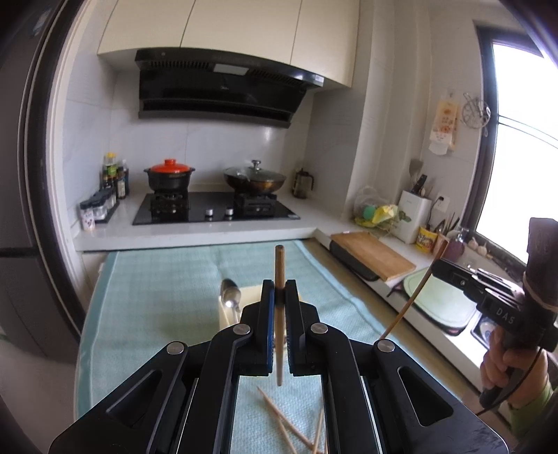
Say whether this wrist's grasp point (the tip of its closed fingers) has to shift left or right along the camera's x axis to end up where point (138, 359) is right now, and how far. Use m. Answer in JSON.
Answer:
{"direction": "left", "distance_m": 0.294}

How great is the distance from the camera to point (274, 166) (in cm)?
139.3

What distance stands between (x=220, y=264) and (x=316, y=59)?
40.87 inches

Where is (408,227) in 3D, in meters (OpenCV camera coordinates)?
(0.670, -0.018, 0.959)

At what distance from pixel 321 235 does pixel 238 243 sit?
36.1 cm

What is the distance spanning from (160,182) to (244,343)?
95.4 cm

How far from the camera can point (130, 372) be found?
290 mm

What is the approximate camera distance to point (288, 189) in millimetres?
1500

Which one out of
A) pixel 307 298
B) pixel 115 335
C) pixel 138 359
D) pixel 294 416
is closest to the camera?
pixel 294 416

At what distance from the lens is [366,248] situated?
80.1 centimetres

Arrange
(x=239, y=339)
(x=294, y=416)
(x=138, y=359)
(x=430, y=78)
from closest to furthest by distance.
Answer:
(x=239, y=339) → (x=294, y=416) → (x=138, y=359) → (x=430, y=78)

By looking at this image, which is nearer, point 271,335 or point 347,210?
point 271,335

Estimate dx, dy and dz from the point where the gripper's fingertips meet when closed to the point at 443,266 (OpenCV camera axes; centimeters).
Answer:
(16.4, 0.0, 3.3)

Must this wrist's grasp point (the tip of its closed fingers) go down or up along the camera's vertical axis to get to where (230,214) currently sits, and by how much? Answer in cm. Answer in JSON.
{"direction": "up", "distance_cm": 10.9}

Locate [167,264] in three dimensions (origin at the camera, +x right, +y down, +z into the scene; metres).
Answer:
(-0.366, 0.110, 0.647)

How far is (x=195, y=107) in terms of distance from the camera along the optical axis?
952 mm

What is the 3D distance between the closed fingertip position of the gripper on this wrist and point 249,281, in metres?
0.546

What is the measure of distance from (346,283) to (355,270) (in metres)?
0.065

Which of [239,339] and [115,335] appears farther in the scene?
[115,335]

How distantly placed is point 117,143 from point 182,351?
1330 millimetres

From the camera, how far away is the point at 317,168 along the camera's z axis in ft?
4.315

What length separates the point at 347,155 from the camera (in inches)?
42.00

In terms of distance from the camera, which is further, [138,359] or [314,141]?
[314,141]

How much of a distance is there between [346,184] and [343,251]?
0.450 metres

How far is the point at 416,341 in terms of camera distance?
0.473 metres

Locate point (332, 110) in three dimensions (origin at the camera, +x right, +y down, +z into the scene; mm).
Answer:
(331, -726, 1123)

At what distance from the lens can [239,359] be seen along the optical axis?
0.068 meters
